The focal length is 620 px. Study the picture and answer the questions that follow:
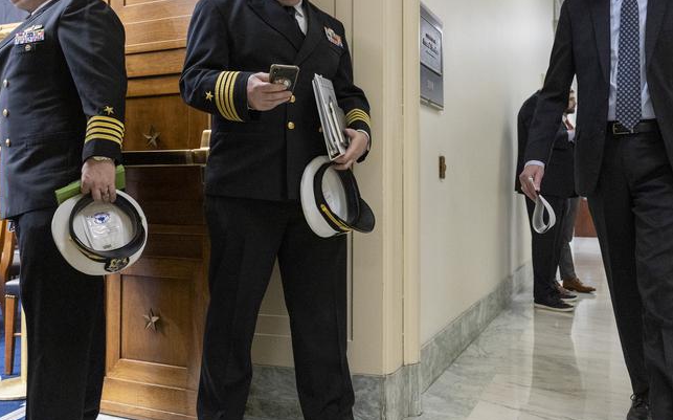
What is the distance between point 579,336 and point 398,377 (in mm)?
1590

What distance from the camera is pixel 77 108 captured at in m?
1.75

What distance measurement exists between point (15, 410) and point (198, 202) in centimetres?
108

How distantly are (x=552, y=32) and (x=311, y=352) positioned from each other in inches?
244

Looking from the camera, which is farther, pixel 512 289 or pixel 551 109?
pixel 512 289

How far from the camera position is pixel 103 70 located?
1.66 metres

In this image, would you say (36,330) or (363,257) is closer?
(36,330)

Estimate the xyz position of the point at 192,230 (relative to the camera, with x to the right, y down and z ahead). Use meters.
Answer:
(-0.48, 0.07, 2.12)

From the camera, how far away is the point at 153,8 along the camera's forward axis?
7.17ft

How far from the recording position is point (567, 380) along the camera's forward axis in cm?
259

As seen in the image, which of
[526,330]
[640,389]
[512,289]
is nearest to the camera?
[640,389]

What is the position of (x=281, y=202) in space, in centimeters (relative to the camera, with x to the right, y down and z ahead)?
(-16, -2, 185)

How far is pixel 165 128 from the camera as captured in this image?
2193 millimetres

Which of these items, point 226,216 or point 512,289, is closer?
point 226,216

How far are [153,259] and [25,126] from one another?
65 cm

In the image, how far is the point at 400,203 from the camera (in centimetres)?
214

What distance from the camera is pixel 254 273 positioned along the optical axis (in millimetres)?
1834

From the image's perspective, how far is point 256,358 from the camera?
2243 mm

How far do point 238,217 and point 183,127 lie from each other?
0.52 metres

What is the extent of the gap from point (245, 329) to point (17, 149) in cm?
79

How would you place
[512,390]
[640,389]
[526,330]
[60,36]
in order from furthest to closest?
[526,330] → [512,390] → [640,389] → [60,36]

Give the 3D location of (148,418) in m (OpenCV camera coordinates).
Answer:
(-0.63, 0.70, 2.19)

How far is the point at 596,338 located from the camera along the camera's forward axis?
10.7 feet
